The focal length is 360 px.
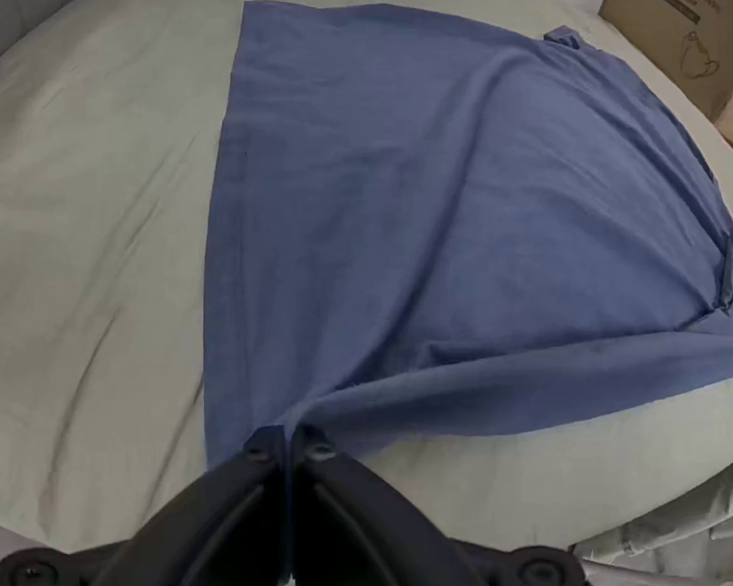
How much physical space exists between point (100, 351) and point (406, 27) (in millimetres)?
433

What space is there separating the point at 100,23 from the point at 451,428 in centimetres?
61.3

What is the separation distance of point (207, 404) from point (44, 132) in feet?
0.910

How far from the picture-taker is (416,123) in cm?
25.5

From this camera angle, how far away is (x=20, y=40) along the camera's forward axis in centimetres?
30.2

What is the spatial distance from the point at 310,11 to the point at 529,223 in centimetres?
34.5

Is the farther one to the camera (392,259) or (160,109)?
(160,109)

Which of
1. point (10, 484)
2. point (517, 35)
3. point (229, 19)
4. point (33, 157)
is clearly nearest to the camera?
point (10, 484)

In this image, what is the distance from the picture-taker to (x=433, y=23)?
35.8 cm

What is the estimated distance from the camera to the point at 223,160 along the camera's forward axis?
21.0 cm

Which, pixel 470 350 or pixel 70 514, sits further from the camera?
pixel 470 350

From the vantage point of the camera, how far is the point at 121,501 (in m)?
0.113

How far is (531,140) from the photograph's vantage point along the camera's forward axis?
0.276 meters

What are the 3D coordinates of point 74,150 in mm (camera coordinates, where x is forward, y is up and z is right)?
(195, 108, -212)

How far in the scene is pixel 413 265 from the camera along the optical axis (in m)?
0.196

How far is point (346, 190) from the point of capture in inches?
8.31

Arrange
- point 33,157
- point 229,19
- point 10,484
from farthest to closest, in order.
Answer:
point 229,19, point 33,157, point 10,484

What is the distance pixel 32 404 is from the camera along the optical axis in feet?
0.386

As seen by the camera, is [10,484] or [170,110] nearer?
[10,484]

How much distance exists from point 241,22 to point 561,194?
0.374 metres

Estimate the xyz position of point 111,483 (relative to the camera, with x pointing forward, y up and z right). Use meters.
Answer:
(0.115, -0.085, -0.104)

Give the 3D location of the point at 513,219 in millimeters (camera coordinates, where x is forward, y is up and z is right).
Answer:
(229, 47, 98)

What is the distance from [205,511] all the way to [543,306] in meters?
0.201
